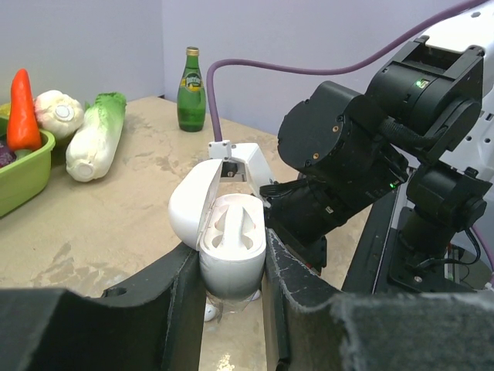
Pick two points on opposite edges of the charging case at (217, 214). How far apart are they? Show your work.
Real span ≈ 5.2 cm
Edge pixels: (192, 170), (258, 287)
Span in pixels = sqrt((258 - 192)^2 + (287 - 170)^2) = 134 px
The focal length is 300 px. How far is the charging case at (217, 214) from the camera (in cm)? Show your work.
Depth = focal length * real span / span in pixels = 300 * 5.2 / 134 = 11.6 cm
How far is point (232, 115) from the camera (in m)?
0.873
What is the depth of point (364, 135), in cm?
22.1
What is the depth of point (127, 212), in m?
0.463
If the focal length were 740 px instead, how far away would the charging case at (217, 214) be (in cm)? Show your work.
Depth = focal length * real span / span in pixels = 740 * 5.2 / 134 = 28.7 cm
